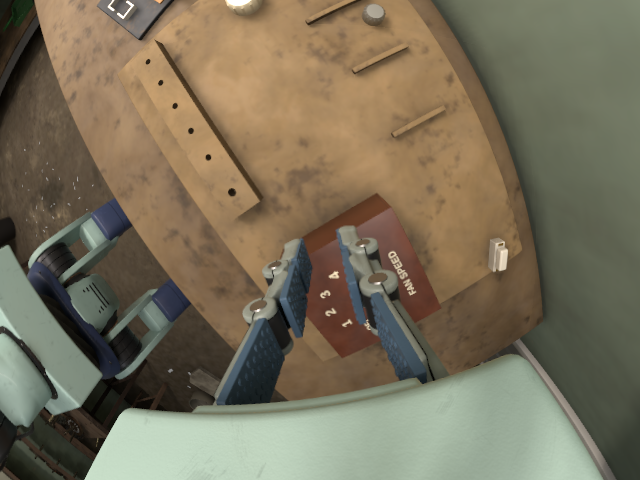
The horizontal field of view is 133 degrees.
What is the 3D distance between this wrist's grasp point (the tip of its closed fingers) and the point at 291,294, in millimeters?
47

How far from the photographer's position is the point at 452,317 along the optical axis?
0.37 m

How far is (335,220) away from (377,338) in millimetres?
138

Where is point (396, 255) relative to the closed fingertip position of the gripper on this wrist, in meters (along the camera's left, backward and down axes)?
(-0.069, -0.081, 0.001)

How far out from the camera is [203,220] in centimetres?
32.2

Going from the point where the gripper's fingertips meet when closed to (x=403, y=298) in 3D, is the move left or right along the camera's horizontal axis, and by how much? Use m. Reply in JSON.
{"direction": "right", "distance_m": 0.082}

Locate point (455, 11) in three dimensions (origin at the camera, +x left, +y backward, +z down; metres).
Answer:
(-0.154, -0.209, -0.259)

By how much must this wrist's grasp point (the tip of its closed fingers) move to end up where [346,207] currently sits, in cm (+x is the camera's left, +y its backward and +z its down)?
(-2.7, -13.3, -5.0)

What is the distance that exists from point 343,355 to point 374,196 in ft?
0.60

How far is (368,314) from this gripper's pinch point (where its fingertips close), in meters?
0.06

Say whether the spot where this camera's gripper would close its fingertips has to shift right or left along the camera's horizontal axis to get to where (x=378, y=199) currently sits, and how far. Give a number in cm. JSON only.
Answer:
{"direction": "right", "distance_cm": 5.7}

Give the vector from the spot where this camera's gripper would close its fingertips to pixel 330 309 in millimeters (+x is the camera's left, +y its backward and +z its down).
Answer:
(-8, -102, 56)

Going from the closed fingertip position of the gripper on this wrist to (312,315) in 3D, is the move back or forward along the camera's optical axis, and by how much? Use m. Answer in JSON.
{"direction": "forward", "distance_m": 0.105}

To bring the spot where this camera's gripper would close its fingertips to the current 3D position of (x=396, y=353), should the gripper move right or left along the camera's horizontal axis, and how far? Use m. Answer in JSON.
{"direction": "right", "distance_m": 0.021}

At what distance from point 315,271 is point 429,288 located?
0.12 meters

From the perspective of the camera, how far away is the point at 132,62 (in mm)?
220

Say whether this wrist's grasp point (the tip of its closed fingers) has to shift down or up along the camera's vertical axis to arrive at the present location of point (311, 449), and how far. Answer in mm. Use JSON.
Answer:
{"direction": "down", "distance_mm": 19}

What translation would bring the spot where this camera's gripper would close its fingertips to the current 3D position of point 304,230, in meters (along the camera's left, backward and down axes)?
(0.020, -0.143, -0.025)

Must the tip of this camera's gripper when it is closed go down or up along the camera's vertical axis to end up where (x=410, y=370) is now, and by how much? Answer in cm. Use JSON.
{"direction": "down", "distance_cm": 2.1}

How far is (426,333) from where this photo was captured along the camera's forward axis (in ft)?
1.25
